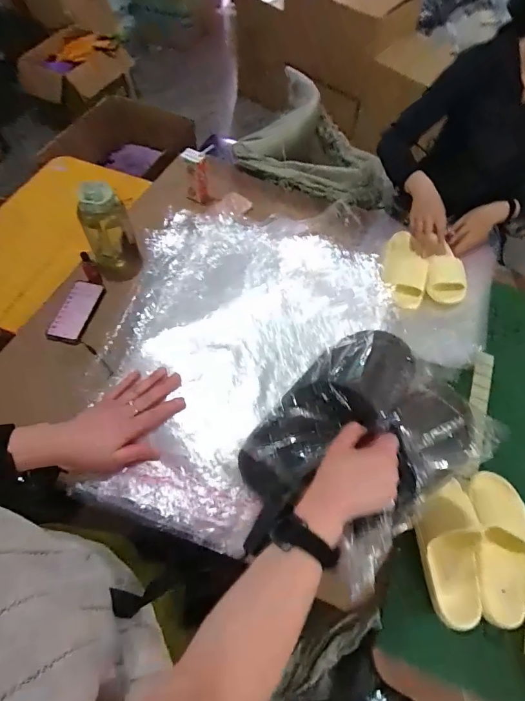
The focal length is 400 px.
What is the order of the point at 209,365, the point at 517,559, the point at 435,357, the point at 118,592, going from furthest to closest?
the point at 435,357 > the point at 517,559 > the point at 209,365 > the point at 118,592

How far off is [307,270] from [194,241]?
191 mm

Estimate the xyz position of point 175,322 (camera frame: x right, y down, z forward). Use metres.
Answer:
(-0.134, -0.043, 0.612)

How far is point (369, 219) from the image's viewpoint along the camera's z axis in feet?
4.132

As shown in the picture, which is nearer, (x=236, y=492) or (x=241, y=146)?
(x=236, y=492)

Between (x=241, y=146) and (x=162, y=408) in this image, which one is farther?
(x=241, y=146)

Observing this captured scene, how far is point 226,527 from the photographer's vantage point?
19.46 inches

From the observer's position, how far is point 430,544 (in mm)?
710

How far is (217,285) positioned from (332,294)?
0.188m

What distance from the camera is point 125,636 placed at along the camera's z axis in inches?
16.64

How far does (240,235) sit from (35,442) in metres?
0.425

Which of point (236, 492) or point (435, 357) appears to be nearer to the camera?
point (236, 492)

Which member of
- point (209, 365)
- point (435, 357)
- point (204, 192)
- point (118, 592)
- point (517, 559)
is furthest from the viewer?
point (204, 192)

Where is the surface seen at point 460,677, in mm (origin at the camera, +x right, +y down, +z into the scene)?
(328, 541, 658)

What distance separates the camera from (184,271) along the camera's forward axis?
0.635 meters

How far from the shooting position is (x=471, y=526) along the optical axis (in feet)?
2.208

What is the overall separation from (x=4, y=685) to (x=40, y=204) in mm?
1251

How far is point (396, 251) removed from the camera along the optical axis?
1.072 meters

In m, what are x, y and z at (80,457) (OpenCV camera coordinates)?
(-0.231, 0.137, 0.505)

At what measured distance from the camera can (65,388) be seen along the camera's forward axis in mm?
1245

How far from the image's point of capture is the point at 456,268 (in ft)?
3.296

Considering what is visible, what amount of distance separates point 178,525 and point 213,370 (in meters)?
0.213

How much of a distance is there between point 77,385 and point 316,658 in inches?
38.14
